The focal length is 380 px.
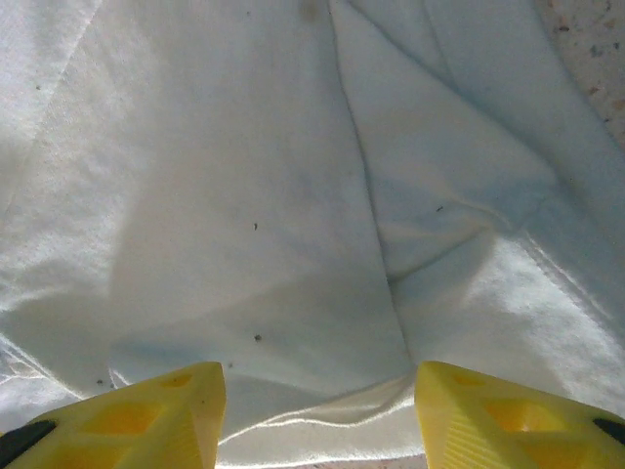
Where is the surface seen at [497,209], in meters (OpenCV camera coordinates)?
(0.052, -0.008, 0.108)

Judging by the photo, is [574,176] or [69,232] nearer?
[574,176]

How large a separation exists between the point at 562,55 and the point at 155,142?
121 millimetres

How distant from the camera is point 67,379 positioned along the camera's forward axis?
0.587ft

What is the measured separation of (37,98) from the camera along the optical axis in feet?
0.443

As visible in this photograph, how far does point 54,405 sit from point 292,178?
21.5 cm

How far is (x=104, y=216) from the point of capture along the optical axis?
0.487 feet

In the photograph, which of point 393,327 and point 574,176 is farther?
point 393,327

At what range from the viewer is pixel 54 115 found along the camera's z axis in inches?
5.37

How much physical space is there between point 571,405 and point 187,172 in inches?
4.81

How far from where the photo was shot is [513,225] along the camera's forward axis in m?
0.107

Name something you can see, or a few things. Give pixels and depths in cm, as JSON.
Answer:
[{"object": "shirt", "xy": [273, 195], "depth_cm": 12.6}]

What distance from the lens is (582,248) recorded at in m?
0.105

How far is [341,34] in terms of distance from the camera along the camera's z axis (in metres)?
0.101

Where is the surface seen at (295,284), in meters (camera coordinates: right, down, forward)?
(-0.007, 0.016, 0.136)

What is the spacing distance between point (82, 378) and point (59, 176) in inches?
3.77

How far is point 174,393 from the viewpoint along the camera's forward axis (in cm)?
7.4

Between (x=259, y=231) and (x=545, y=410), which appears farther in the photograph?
(x=259, y=231)
